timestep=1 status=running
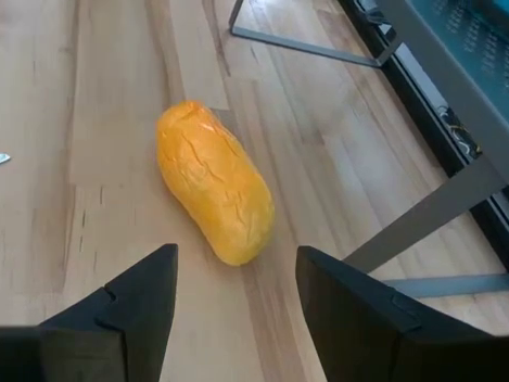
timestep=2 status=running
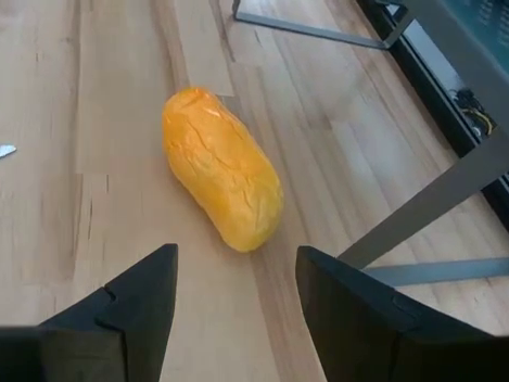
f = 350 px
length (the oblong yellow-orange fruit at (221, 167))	0.112 m.
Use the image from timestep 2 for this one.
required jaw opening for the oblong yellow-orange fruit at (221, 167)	0.054 m.
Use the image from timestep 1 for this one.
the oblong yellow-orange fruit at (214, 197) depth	0.215 m.
